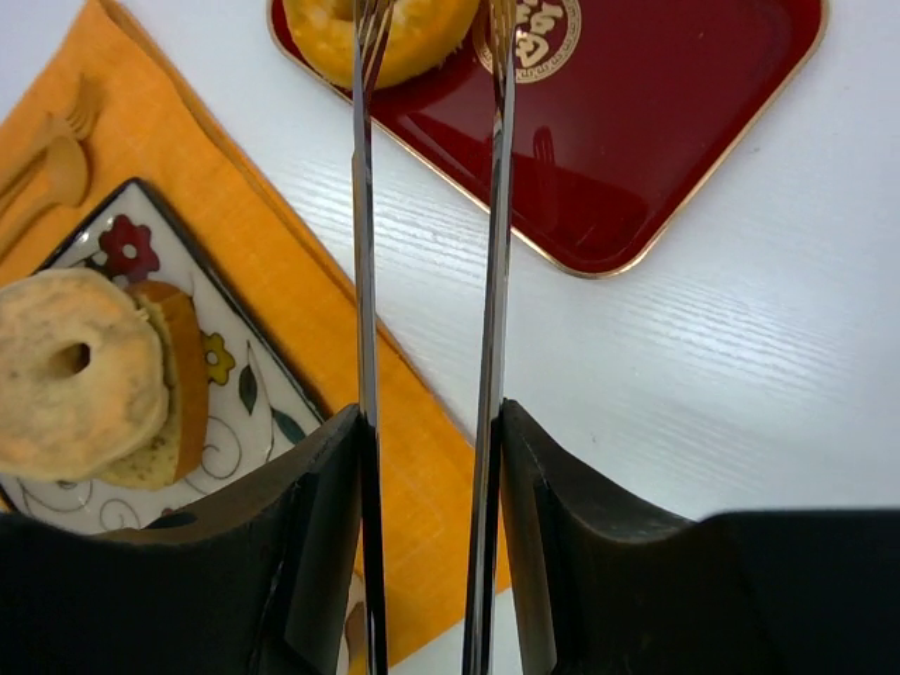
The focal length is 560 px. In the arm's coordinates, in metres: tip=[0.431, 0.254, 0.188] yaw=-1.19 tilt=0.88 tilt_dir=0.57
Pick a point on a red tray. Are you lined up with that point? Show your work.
Red tray: pixel (639, 92)
Spot straight below the gripper: (509, 374)
Error right in the picture ≈ 0.066 m
Error up in the picture ≈ 0.138 m
Picture right, in the arm's axes = (cos(yaw), sin(yaw)) = (cos(-1.19), sin(-1.19)) = (0.372, -0.928)
Picture up, in the arm's axes = (-sin(yaw), cos(yaw)) = (0.928, 0.372)
Move = error right × picture right + error up × picture up = 0.066 × (0.372, -0.928) + 0.138 × (0.928, 0.372) = (0.153, -0.010) m
Goal = tip + move = (0.431, 0.254) + (0.153, -0.010) = (0.584, 0.244) m
Distance to move = √(0.153² + (-0.010)²) = 0.153 m
Lined up (within 0.02 m)? 0.153 ≥ 0.02, so no
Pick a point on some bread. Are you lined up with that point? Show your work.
Bread: pixel (82, 387)
Spot straight below the gripper: (509, 374)
Error right in the picture ≈ -0.205 m
Error up in the picture ≈ -0.002 m
Picture right, in the arm's axes = (cos(yaw), sin(yaw)) = (cos(-1.19), sin(-1.19)) = (0.372, -0.928)
Picture up, in the arm's axes = (-sin(yaw), cos(yaw)) = (0.928, 0.372)
Move = error right × picture right + error up × picture up = -0.205 × (0.372, -0.928) + (-0.002) × (0.928, 0.372) = (-0.078, 0.189) m
Goal = tip + move = (0.431, 0.254) + (-0.078, 0.189) = (0.353, 0.443) m
Distance to move = √((-0.078)² + 0.189²) = 0.204 m
Lined up (within 0.02 m)? 0.204 ≥ 0.02, so no
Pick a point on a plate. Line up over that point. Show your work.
Plate: pixel (132, 239)
Spot straight below the gripper: (509, 374)
Error right in the picture ≈ -0.216 m
Error up in the picture ≈ 0.080 m
Picture right, in the arm's axes = (cos(yaw), sin(yaw)) = (cos(-1.19), sin(-1.19)) = (0.372, -0.928)
Picture up, in the arm's axes = (-sin(yaw), cos(yaw)) = (0.928, 0.372)
Move = error right × picture right + error up × picture up = -0.216 × (0.372, -0.928) + 0.080 × (0.928, 0.372) = (-0.006, 0.230) m
Goal = tip + move = (0.431, 0.254) + (-0.006, 0.230) = (0.425, 0.484) m
Distance to move = √((-0.006)² + 0.230²) = 0.230 m
Lined up before the move (within 0.02 m)? 0.230 ≥ 0.02, so no
